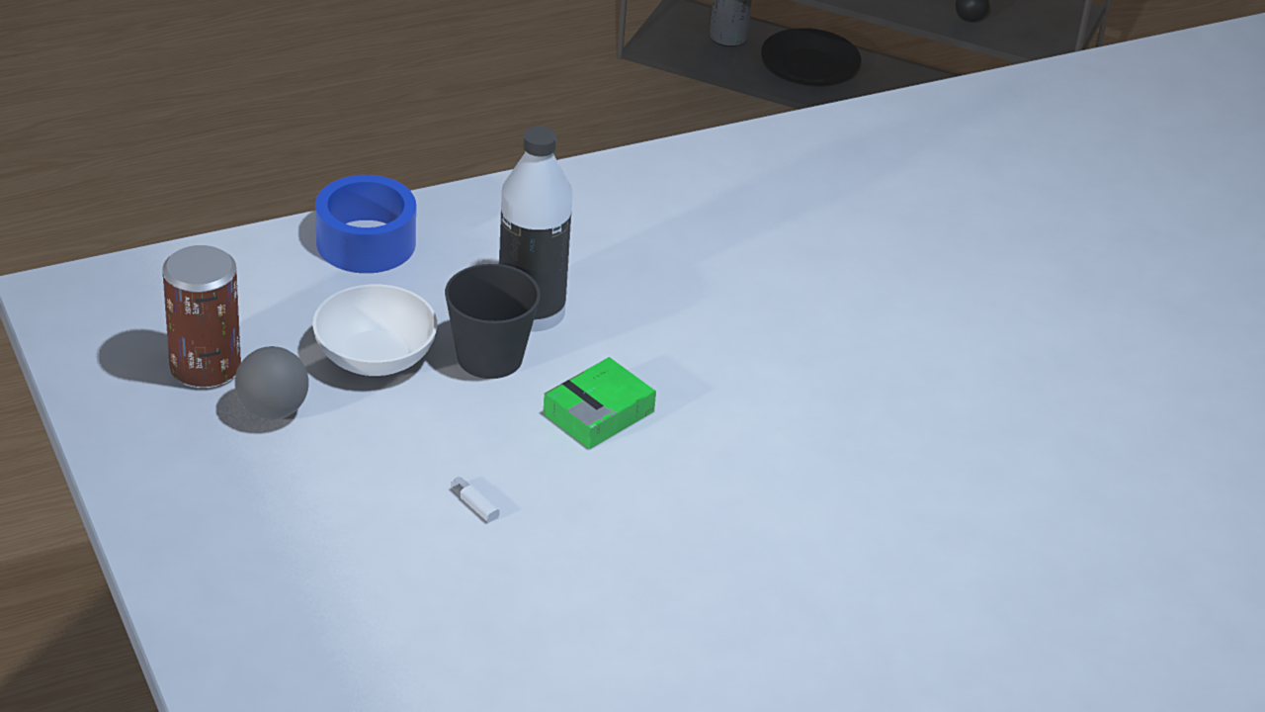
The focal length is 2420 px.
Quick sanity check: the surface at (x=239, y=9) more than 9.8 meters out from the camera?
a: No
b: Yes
a
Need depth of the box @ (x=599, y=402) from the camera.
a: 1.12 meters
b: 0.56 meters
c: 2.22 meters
c
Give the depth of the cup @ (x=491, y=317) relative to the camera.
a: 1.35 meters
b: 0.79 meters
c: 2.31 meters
c
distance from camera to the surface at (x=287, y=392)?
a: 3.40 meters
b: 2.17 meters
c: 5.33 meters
b
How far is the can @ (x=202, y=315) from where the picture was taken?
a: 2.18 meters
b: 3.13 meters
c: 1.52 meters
a
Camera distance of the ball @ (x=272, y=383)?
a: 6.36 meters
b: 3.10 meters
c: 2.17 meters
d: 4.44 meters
c
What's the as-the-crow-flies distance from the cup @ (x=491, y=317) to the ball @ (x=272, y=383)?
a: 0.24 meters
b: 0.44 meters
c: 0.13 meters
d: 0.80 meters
a
